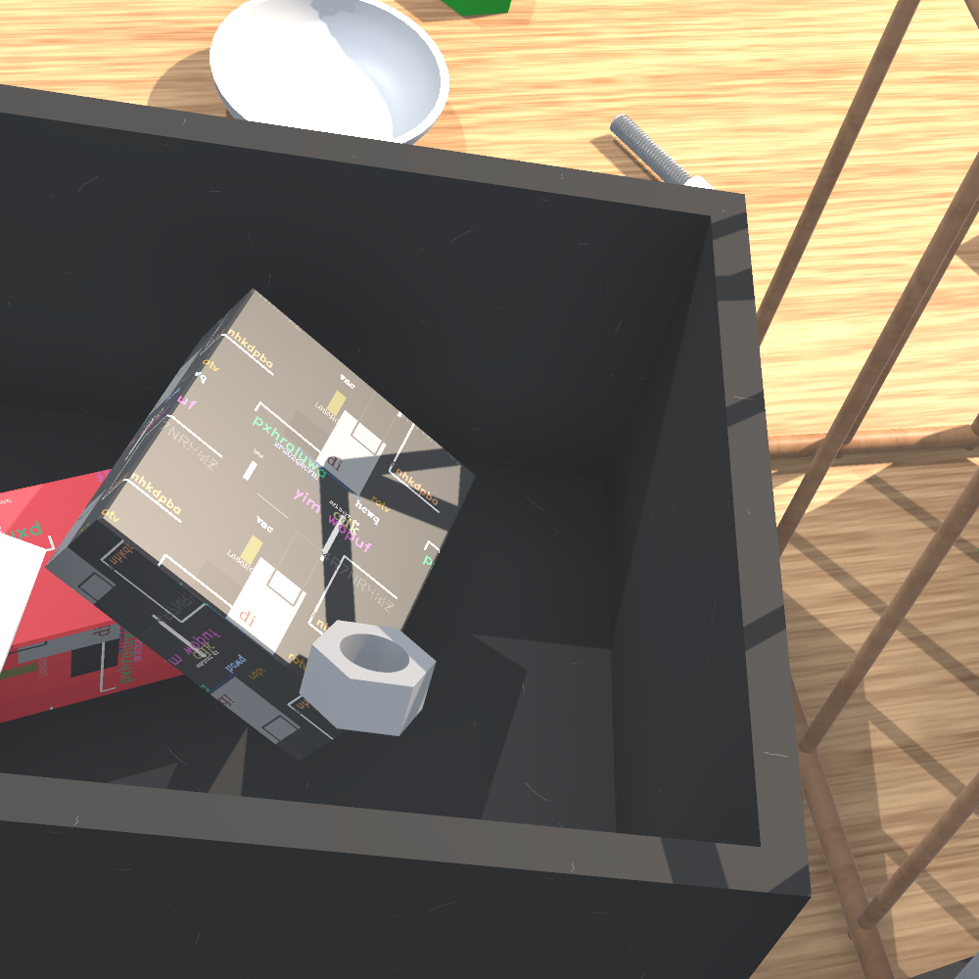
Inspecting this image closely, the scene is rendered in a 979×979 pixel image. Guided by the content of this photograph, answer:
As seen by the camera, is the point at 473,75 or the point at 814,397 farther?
the point at 473,75

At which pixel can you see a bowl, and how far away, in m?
[330, 69], 0.678 m

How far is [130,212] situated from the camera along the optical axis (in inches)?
19.78

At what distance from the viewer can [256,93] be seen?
662 millimetres

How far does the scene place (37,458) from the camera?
1.831ft

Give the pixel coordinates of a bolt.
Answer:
(653, 154)

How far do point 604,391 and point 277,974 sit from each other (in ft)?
0.680

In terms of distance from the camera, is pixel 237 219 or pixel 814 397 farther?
pixel 814 397

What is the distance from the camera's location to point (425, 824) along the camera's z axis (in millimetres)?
382

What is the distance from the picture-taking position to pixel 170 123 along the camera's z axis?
484 mm

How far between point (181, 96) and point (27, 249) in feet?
0.540

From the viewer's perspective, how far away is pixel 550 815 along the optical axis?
1.709 feet

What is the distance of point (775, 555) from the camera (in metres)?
0.439

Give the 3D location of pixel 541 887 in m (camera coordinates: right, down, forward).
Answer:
(0.011, 0.080, 0.387)

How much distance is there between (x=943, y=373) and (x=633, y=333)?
0.161 metres

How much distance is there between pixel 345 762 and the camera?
1.702ft

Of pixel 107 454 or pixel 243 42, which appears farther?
pixel 243 42

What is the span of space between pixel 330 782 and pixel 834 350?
0.797ft

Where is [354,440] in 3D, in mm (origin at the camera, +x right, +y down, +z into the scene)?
(-35, -13, 496)
